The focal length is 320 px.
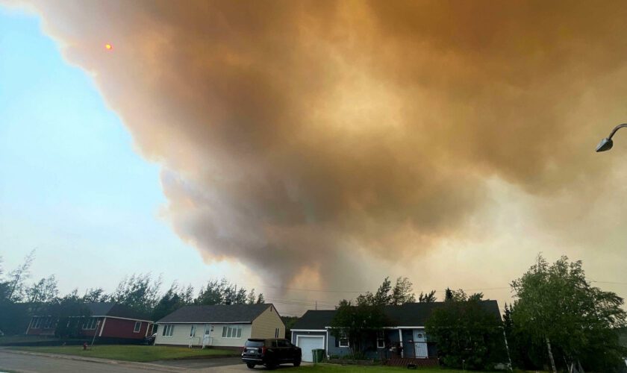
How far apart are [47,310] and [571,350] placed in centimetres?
7493

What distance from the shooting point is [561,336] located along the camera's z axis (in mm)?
22812

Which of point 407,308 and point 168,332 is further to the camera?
point 168,332

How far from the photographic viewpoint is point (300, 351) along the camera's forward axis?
25.3 meters

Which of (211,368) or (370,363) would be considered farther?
(370,363)

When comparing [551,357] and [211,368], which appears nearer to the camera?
[211,368]

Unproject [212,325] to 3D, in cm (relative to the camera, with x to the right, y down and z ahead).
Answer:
(-1355, 1865, 4334)

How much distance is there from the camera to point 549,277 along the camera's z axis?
25156 millimetres

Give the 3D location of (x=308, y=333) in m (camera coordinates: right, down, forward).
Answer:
(-0.56, 16.89, 37.06)

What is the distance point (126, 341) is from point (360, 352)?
133 feet

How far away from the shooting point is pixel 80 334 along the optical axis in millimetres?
51656

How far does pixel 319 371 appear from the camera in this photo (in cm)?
2116

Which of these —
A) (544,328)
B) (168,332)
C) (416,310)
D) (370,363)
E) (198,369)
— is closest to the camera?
(198,369)

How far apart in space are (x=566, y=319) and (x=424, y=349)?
12.2 meters

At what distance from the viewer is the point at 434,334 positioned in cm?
2600

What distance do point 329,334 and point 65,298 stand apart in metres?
55.2

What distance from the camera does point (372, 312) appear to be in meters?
31.3

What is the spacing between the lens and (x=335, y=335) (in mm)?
31703

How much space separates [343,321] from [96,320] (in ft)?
148

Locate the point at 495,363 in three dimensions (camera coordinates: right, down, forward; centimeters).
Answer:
(1371, 1338, 2441)

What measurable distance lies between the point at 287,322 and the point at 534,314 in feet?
181

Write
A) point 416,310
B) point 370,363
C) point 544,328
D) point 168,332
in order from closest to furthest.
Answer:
point 544,328 < point 370,363 < point 416,310 < point 168,332

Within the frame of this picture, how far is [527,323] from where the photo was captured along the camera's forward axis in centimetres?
2480
